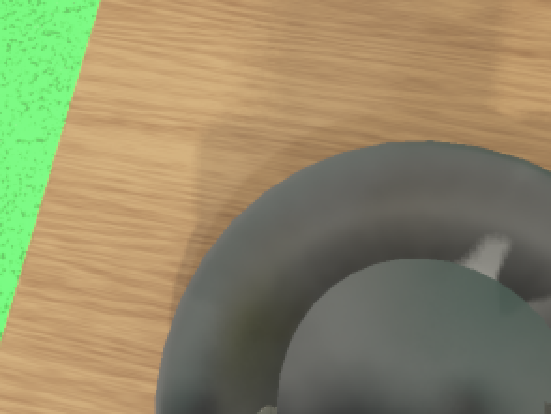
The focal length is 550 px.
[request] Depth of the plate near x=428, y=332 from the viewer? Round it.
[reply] 20 cm from the camera.
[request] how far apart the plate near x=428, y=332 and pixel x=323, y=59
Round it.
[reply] My estimate is 11 cm.
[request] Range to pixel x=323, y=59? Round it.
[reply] I'd estimate 23 cm.
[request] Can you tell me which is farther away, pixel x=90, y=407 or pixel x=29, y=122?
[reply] pixel x=29, y=122
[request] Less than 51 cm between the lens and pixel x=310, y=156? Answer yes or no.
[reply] yes
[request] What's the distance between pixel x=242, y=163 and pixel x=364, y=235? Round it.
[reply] Around 5 cm, point to point.
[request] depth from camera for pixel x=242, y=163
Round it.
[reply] That's 22 cm.
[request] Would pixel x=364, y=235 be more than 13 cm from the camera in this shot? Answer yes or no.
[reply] yes
